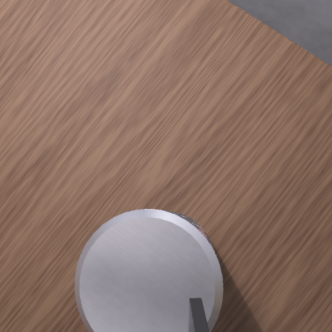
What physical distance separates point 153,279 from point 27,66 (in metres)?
0.236

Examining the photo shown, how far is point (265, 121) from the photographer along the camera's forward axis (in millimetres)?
282

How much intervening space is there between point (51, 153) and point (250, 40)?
19.4cm

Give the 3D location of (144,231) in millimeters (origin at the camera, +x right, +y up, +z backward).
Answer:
(-11, -32, -170)

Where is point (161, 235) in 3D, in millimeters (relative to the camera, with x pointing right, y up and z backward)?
(-2, -34, -169)

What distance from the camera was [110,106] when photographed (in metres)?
0.297

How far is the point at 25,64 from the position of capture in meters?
0.311

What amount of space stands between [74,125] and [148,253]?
0.167 m

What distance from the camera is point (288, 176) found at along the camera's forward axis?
0.901ft

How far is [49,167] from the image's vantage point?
0.295 metres

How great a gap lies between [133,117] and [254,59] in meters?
0.111

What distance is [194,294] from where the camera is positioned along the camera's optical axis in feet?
0.537

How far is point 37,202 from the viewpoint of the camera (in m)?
0.292

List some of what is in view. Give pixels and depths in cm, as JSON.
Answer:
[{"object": "can", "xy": [147, 274], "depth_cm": 16.7}]

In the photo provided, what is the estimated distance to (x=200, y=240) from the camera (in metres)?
0.168
